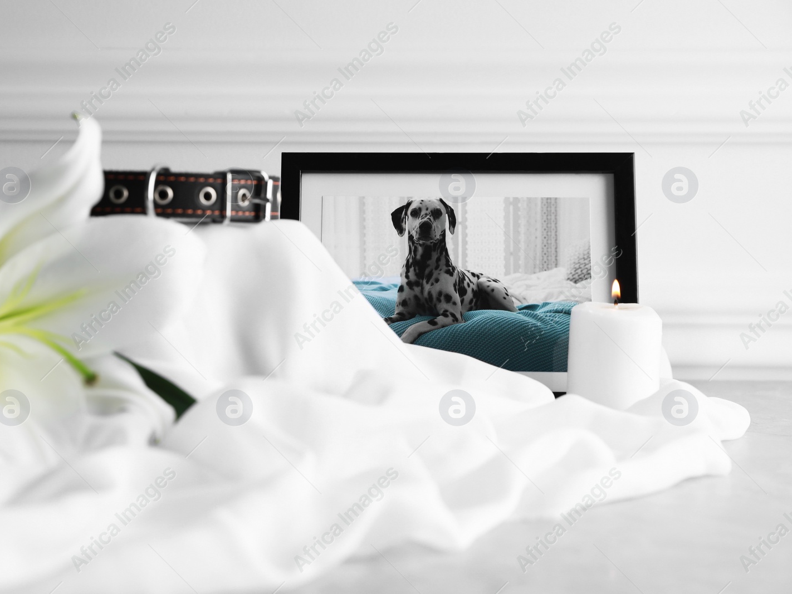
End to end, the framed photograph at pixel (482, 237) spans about 13.7 inches.
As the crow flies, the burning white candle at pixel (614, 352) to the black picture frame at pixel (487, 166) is 12.3 inches.
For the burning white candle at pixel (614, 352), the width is 3.3 inches.
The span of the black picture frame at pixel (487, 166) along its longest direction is 13.5 inches.
